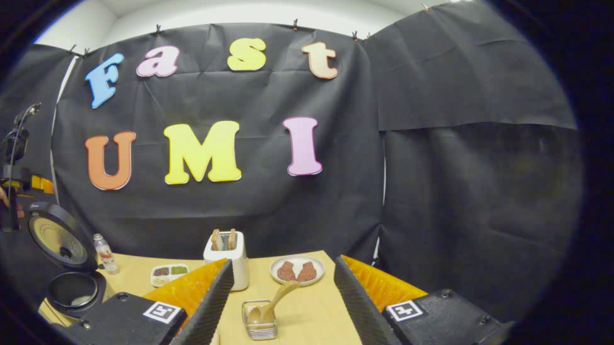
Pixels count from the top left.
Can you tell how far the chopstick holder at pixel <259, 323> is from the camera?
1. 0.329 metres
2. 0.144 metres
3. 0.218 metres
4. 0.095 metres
1. 0.329 metres
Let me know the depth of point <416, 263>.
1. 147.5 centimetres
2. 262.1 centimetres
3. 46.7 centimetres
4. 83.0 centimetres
4. 83.0 centimetres
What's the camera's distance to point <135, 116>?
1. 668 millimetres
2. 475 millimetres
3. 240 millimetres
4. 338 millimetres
1. 668 millimetres
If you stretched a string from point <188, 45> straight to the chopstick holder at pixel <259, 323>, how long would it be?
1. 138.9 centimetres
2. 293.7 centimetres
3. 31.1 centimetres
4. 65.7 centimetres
1. 138.9 centimetres
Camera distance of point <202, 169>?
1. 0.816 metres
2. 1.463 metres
1. 0.816 metres
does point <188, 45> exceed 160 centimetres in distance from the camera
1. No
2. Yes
1. No
